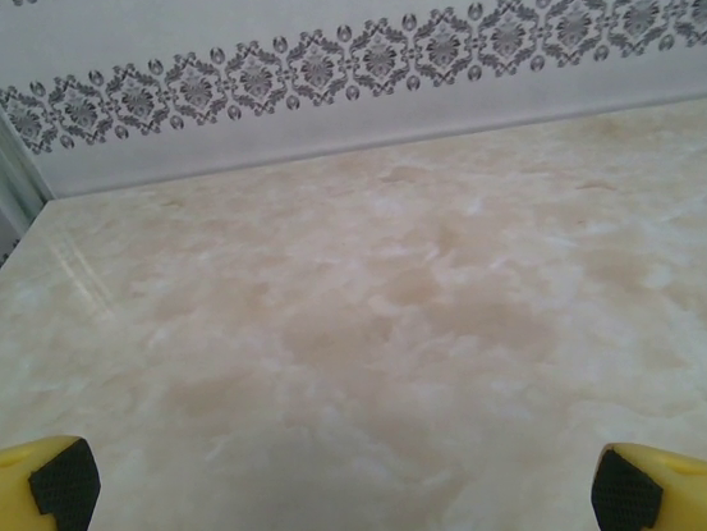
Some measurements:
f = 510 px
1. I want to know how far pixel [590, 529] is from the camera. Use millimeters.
216
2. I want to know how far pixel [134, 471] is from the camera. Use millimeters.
265
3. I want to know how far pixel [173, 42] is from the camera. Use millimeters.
461
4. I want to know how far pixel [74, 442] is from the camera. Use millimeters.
87
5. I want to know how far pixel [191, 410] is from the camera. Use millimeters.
291
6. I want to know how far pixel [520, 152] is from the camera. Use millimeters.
452
